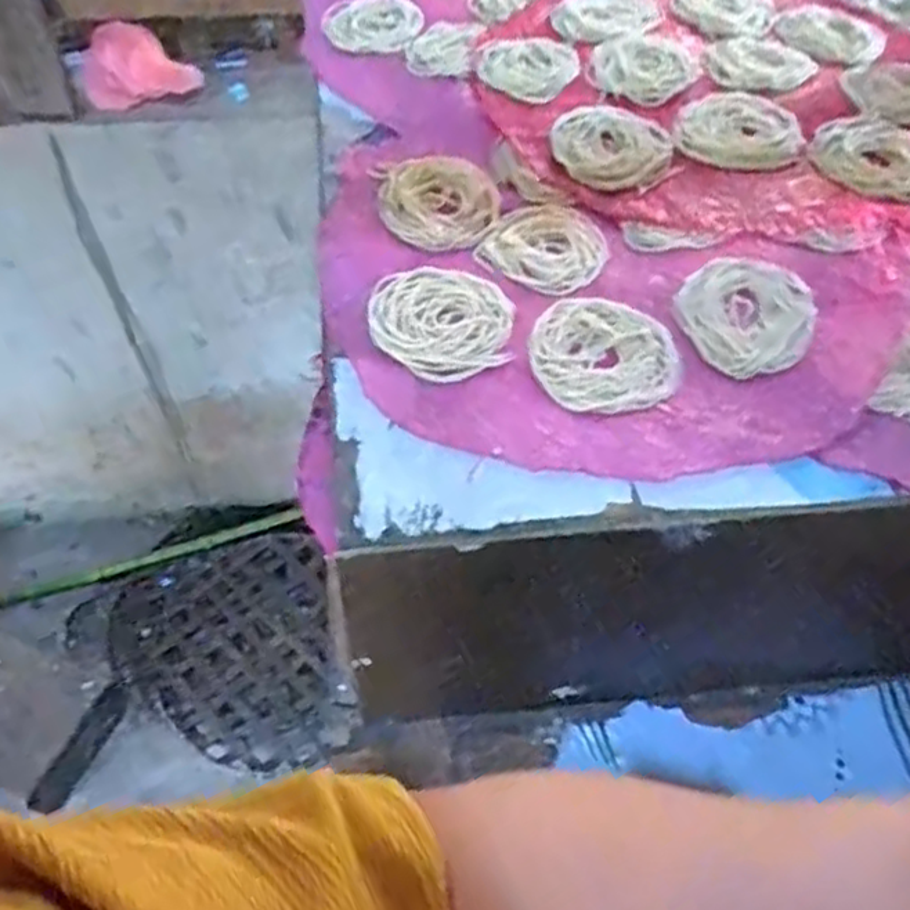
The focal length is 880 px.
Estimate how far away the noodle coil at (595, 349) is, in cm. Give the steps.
Endpoints: (528, 355), (679, 356)
True span ≈ 7.9 cm
Span in pixels = √((679 - 528)² + (356 - 355)²) = 151 px
Depth = focal length · true span / span in pixels = 880 · 7.9 / 151 = 46.0 cm
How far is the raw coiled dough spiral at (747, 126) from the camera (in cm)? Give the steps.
Endpoints: (672, 131), (801, 131)
True span ≈ 8.1 cm
Span in pixels = 801 - 672 = 129 px
Depth = focal length · true span / span in pixels = 880 · 8.1 / 129 = 55.3 cm
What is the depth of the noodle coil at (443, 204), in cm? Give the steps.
Endpoints: (377, 202), (501, 202)
True span ≈ 7.4 cm
Span in pixels = 501 - 377 = 124 px
Depth = focal length · true span / span in pixels = 880 · 7.4 / 124 = 52.5 cm
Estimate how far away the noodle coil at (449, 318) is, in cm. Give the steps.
Endpoints: (367, 325), (513, 325)
True span ≈ 7.8 cm
Span in pixels = 513 - 367 = 146 px
Depth = focal length · true span / span in pixels = 880 · 7.8 / 146 = 47.0 cm
